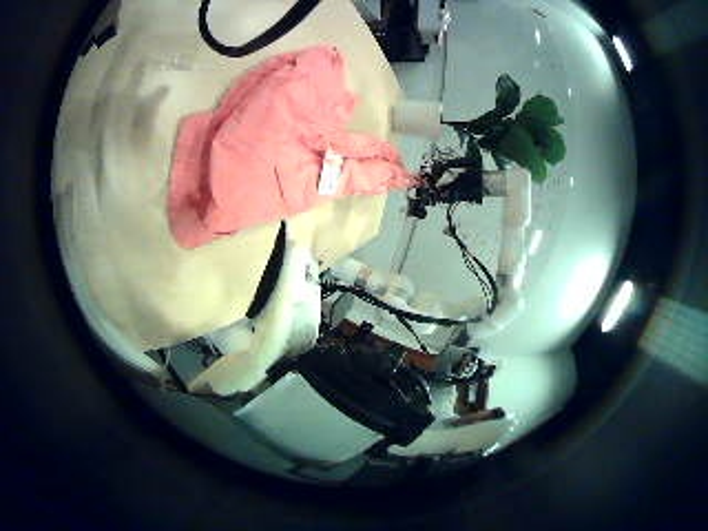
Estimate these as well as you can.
**Question:** i need the depth for pixel (344, 246)
a) 994 millimeters b) 1722 millimeters c) 574 millimeters d) 2983 millimeters
**Answer:** c

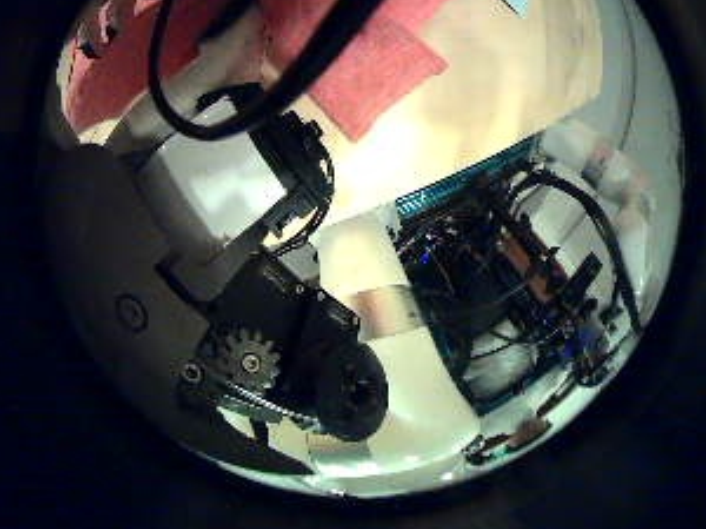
**Question:** i need the depth for pixel (516, 130)
a) 120 millimeters b) 194 millimeters c) 75 millimeters
**Answer:** a

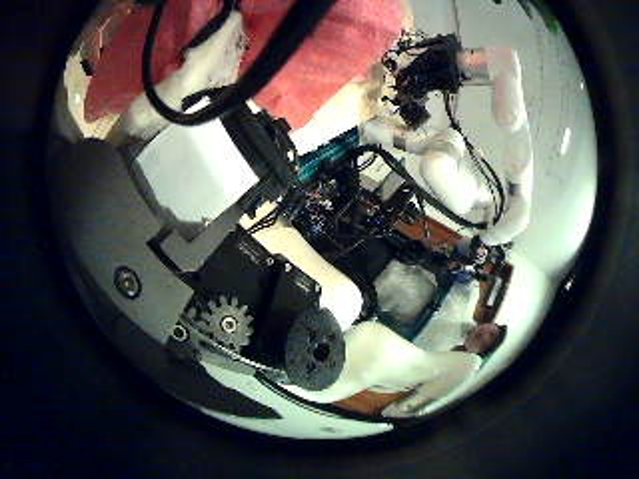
**Question:** i need the depth for pixel (278, 250)
a) 178 millimeters b) 258 millimeters
**Answer:** a

